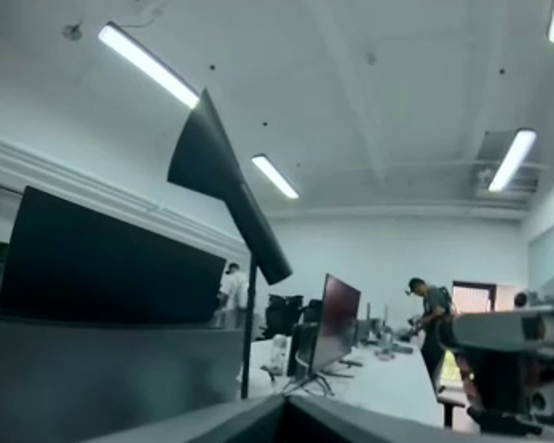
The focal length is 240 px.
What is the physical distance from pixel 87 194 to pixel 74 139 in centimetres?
68.3

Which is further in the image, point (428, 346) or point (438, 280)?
point (438, 280)

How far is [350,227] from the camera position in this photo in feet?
14.849

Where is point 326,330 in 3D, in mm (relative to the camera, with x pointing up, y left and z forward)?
(-407, -191, 837)

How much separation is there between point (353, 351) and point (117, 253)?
191.5 centimetres

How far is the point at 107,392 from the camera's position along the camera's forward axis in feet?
0.970

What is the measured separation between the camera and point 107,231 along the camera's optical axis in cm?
48.0

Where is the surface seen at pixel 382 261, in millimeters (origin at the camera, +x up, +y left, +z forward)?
(-656, -1877, 4038)

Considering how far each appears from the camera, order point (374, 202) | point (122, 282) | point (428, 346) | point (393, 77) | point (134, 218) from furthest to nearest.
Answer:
1. point (374, 202)
2. point (134, 218)
3. point (393, 77)
4. point (428, 346)
5. point (122, 282)

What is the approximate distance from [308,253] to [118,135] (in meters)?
3.700

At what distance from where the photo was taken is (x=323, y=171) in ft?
14.740

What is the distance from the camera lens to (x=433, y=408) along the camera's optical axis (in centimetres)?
64.7

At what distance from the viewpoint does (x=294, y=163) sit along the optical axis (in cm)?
436.1

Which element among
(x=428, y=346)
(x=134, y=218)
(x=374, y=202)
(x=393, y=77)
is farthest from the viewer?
(x=374, y=202)

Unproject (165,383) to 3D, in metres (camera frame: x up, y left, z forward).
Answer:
(-0.316, 0.234, 0.390)

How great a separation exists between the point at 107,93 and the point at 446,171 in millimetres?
5199

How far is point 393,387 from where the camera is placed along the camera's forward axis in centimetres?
90.7

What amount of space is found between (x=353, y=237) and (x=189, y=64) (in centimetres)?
369.2

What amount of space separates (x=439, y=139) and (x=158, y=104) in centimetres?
394.2

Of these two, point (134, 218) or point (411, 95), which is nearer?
point (411, 95)

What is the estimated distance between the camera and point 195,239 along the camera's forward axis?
4.130m

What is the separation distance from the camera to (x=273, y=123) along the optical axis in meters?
3.489

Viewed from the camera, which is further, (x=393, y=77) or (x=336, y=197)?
(x=336, y=197)
